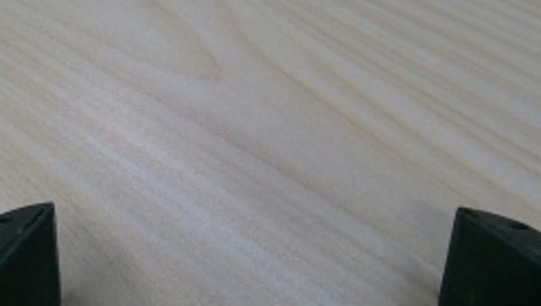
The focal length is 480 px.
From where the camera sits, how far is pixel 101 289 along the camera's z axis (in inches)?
3.83

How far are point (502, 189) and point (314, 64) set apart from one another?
0.058 m

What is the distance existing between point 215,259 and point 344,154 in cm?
4.3

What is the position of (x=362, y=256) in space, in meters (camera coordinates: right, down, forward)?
(0.020, 0.023, 0.109)

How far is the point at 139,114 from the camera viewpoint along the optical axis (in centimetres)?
12.4

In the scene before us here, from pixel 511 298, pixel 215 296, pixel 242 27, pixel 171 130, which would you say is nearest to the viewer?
pixel 511 298

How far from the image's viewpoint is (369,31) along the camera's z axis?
0.150 metres

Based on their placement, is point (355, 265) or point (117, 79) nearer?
point (355, 265)

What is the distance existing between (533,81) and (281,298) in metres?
0.096

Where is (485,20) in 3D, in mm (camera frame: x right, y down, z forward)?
(63, -39, 157)

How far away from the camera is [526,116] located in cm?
13.7

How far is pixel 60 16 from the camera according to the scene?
0.141 meters

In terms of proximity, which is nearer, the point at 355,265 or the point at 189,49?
the point at 355,265

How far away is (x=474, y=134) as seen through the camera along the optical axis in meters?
0.132

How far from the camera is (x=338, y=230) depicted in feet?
0.367

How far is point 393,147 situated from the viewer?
12.7 centimetres

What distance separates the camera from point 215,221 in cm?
10.9

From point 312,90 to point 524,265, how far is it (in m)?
0.073

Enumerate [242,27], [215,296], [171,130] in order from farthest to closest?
[242,27] → [171,130] → [215,296]

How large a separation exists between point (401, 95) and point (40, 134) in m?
0.097

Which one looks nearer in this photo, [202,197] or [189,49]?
[202,197]

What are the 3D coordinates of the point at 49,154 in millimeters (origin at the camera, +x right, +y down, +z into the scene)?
(-56, 0, 115)

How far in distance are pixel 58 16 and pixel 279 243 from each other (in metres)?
0.097
